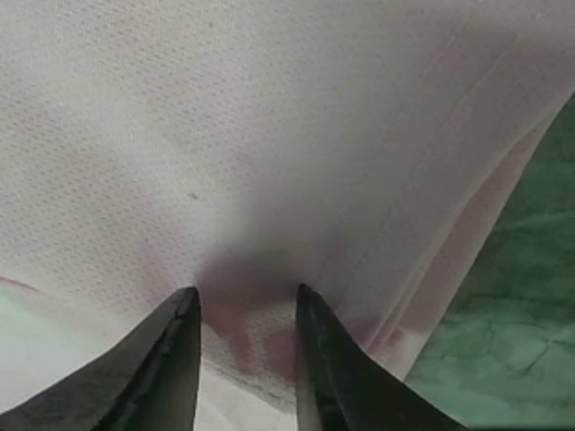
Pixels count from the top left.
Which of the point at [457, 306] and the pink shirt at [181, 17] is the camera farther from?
point at [457, 306]
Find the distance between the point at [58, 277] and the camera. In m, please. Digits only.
0.161
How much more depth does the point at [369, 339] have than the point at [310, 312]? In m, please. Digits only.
0.024
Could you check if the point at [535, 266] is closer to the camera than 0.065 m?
Nope
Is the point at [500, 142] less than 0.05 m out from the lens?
Nope
